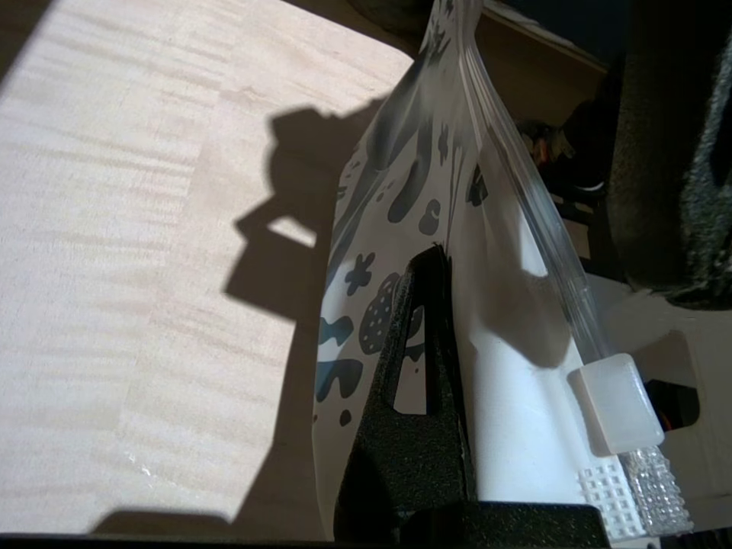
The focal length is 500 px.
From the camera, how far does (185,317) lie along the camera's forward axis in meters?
0.21

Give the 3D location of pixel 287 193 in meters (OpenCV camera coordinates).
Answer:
(-0.040, -0.041, 0.257)

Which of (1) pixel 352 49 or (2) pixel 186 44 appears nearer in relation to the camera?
(2) pixel 186 44

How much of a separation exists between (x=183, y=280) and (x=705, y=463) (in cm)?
30.0

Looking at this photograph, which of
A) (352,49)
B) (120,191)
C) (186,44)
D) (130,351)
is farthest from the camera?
(352,49)

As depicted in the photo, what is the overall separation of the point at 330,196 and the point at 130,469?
153 mm

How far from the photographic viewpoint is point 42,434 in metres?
0.18

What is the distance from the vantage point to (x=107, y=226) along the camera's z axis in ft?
0.71

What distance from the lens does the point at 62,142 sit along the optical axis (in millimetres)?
227

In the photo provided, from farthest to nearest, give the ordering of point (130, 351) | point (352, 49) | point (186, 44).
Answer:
1. point (352, 49)
2. point (186, 44)
3. point (130, 351)

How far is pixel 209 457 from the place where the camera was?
0.19 meters

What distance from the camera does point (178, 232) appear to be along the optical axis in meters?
0.23

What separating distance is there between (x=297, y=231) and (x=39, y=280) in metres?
0.11

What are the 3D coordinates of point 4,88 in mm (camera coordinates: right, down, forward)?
(-156, -81, 229)

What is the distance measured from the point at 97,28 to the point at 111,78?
0.03 metres

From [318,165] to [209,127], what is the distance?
5.7 cm

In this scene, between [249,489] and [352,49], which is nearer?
[249,489]

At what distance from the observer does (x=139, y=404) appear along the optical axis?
19.1cm

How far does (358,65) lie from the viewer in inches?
12.48

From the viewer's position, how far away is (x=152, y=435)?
0.19 m

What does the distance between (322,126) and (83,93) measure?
0.377ft

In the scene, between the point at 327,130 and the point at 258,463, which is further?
the point at 327,130

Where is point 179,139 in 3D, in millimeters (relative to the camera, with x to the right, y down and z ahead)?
(-90, -65, 249)
